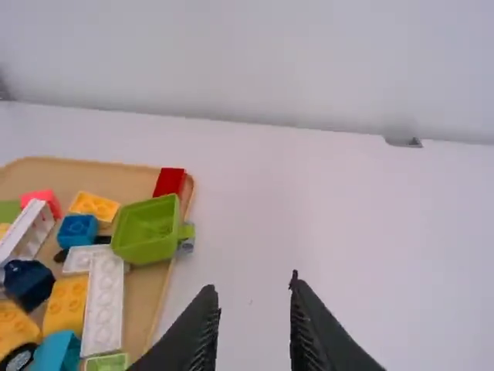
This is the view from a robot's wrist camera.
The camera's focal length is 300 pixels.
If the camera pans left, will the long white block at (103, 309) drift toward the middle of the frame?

yes

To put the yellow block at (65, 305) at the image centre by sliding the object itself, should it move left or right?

right

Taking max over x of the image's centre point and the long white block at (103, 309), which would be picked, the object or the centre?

the centre

